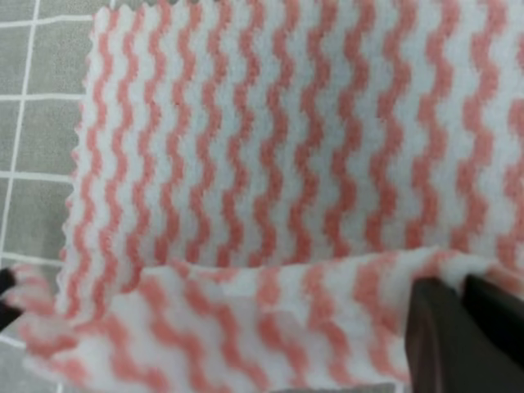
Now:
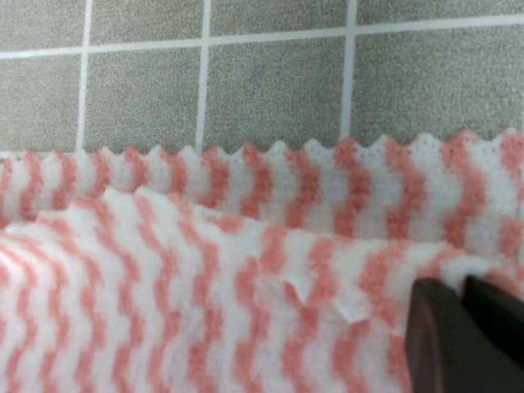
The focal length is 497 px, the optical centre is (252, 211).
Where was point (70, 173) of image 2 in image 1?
[194, 19]
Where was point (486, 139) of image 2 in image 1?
out of view
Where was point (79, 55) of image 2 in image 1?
out of view
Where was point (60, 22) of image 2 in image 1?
out of view
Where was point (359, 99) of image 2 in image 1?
out of view
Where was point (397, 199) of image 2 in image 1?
[482, 21]
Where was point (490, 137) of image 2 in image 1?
out of view
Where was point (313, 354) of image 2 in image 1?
[403, 150]
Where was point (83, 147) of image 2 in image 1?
[206, 0]
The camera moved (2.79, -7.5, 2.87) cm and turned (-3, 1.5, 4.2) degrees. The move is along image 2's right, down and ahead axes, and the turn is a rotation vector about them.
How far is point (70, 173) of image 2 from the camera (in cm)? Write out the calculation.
In image 1: (194, 19)
Lens distortion: small
Corrected for the turn = (194, 19) rotated by (3, -1.5, -4.2) degrees = (164, -7)
Disparity in y = -7 - 173 = -180 px
Pixels from centre = -7 - 211 = -218 px
Depth = (focal length · move down - pixels from centre · move ahead) / disparity = (497 · (-7.5) - (-218) · 2.87) / (-180) = (-3727.5 - (-625.66)) / (-180) = -3101.84 / (-180) = 17.2 cm
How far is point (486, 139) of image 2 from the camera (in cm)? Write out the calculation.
In image 1: out of view, so can't triangulate
Estimated depth ≈ 13.2 cm
